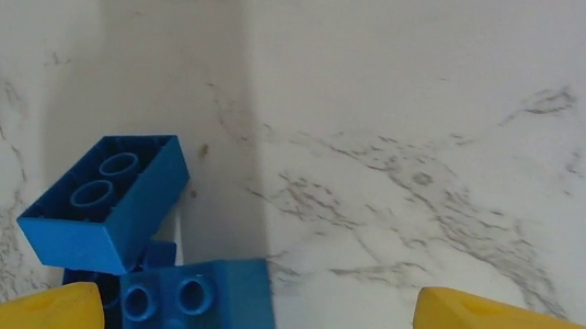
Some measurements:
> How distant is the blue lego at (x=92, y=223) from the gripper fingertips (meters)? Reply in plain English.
The gap from the gripper tips to the blue lego at (x=92, y=223) is around 0.053 m.
